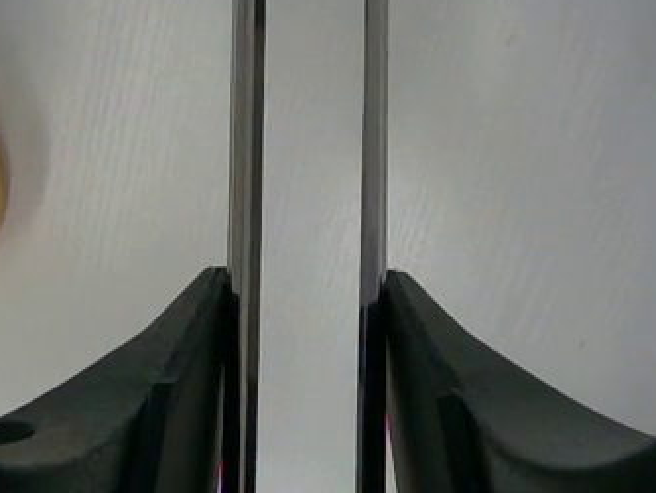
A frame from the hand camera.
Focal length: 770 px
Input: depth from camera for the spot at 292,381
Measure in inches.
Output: Its depth is about 14.0 inches.
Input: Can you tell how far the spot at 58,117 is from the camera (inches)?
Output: The spot at 58,117 sits about 12.5 inches away.
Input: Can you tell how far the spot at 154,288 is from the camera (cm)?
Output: Depth: 34.4 centimetres.
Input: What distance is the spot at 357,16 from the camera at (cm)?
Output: Estimated at 29.0 centimetres.
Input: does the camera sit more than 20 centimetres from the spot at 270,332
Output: yes
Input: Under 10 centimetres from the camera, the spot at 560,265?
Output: no
